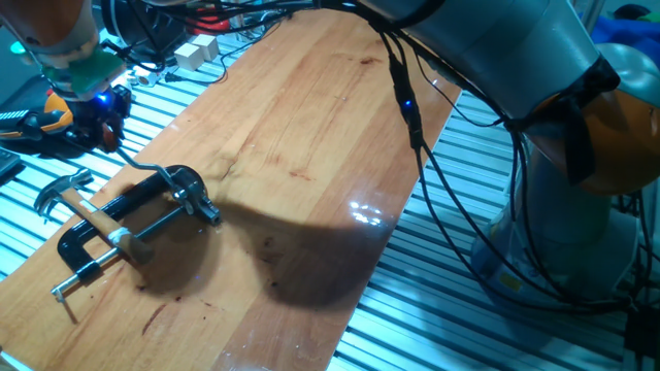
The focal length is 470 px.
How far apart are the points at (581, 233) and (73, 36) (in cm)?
72.4
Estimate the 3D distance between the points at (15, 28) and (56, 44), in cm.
4.6
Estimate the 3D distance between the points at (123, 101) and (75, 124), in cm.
9.5
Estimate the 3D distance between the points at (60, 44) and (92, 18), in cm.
5.8
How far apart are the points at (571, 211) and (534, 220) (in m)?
0.05
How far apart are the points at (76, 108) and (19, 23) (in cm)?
19.4
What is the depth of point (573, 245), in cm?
65.3
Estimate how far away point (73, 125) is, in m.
0.77
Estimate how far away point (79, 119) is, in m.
0.77
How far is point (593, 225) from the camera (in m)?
0.65
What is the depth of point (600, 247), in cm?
65.8
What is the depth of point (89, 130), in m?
0.81
